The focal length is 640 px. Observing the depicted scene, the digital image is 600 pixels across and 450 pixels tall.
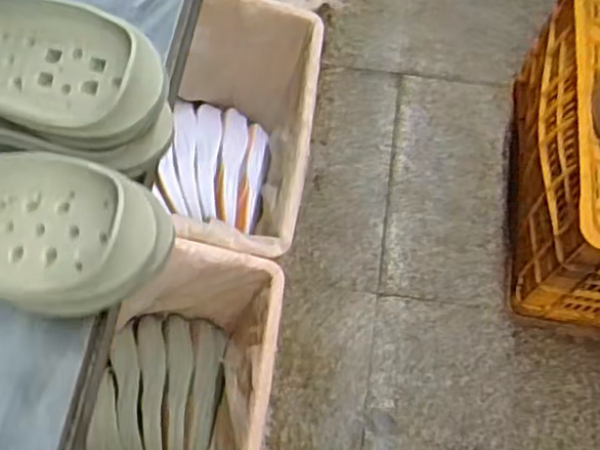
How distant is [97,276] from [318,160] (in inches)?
50.53

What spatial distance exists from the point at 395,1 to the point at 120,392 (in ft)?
4.357

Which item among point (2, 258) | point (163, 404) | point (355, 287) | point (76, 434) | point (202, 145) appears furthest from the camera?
point (355, 287)

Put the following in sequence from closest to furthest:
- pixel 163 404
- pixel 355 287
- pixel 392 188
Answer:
1. pixel 163 404
2. pixel 355 287
3. pixel 392 188

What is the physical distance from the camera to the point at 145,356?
3.704 feet

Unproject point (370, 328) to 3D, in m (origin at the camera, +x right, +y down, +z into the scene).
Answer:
(0.156, 0.231, 1.420)

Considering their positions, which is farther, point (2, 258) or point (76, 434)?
point (76, 434)

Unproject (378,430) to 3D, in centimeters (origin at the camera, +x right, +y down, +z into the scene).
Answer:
(16.6, 43.3, 133.9)

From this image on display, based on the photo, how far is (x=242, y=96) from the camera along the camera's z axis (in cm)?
136.1

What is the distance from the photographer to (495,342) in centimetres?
143.1

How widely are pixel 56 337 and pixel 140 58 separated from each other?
196mm

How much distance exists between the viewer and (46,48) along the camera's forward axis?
0.456m

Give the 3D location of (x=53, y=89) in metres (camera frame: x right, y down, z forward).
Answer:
(-0.168, -0.092, 0.444)

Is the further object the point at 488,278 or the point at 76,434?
the point at 488,278

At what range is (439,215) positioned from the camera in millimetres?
1550

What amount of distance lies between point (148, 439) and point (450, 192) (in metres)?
0.929

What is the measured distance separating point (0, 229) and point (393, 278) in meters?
1.171

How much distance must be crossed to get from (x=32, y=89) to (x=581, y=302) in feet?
3.978

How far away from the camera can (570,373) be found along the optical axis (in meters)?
1.408

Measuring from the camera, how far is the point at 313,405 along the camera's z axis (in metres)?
1.353

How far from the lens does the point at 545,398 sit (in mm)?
1372

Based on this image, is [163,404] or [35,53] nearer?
[35,53]

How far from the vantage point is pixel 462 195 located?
63.01 inches
